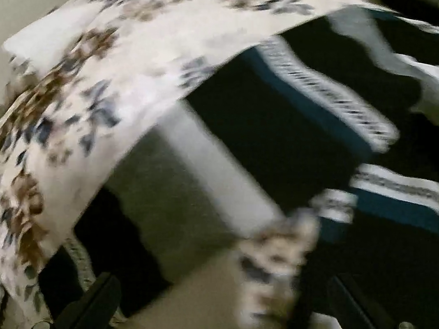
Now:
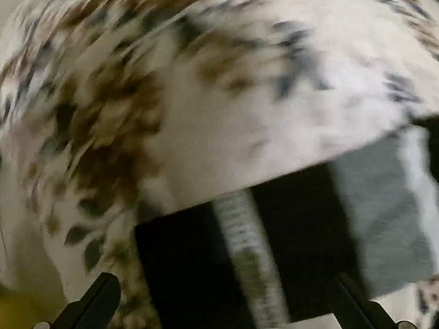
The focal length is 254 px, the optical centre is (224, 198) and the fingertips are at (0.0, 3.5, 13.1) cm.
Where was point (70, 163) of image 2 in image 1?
[16, 248]
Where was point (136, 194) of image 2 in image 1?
[42, 255]
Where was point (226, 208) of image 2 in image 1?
[70, 246]
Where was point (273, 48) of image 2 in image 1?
[86, 112]
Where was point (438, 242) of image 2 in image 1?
[232, 198]
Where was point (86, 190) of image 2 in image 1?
[26, 262]
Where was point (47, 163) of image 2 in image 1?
[7, 253]
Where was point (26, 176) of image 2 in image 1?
[0, 266]
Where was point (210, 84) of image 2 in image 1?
[55, 164]
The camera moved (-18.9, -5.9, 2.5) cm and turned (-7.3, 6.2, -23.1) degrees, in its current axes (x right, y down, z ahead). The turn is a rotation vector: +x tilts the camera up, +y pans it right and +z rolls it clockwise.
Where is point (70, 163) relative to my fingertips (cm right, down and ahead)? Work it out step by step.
Match in image 1: (16, 248)
Lens distortion: too large to triangulate
Depth ≈ 21.8 cm
Right of the camera ≈ -15.4 cm
Down from the camera ≈ -3.5 cm
From the fingertips = (right, down, depth) - fingertips = (-15.4, -3.5, 21.8) - (0.0, 3.5, 13.1) = (-15.4, -7.0, 8.7) cm
Is that point where the fingertips would close? no
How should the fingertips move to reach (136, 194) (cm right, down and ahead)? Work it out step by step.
Match in image 1: (42, 255)
Lens distortion: too large to triangulate
Depth ≈ 20.3 cm
Right of the camera ≈ -7.3 cm
Down from the camera ≈ -0.3 cm
From the fingertips = (right, down, depth) - fingertips = (-7.3, -0.3, 20.3) - (0.0, 3.5, 13.1) = (-7.3, -3.8, 7.2) cm
Is that point where the fingertips would close? no
